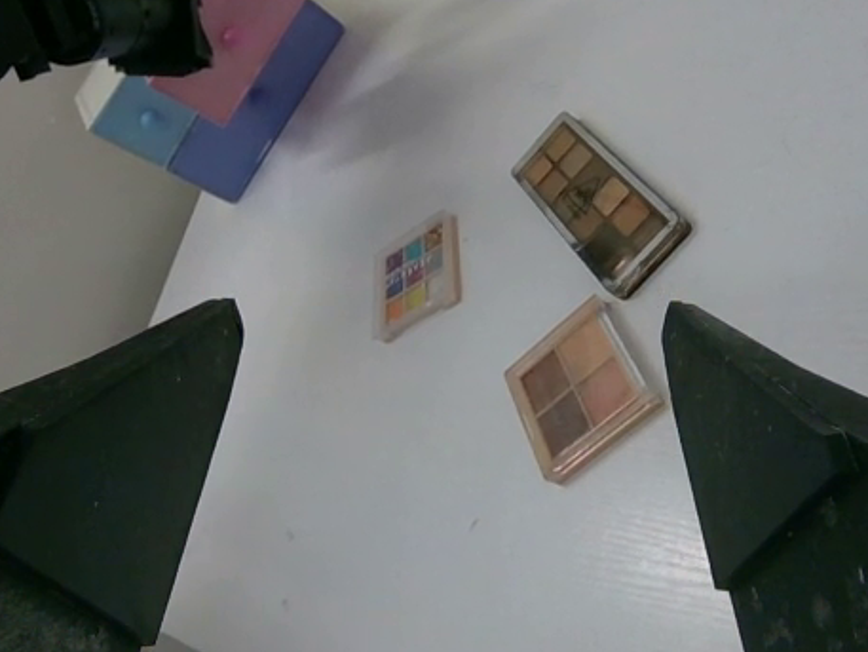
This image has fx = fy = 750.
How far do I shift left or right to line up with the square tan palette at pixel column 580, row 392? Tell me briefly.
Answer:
About 0.055 m right.
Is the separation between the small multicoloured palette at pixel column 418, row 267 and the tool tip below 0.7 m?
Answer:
Yep
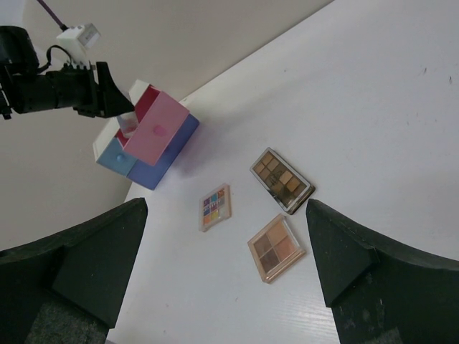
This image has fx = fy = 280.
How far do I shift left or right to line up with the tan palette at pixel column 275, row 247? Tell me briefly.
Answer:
About 0.057 m right.
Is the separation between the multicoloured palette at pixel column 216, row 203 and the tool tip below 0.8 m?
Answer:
Yep
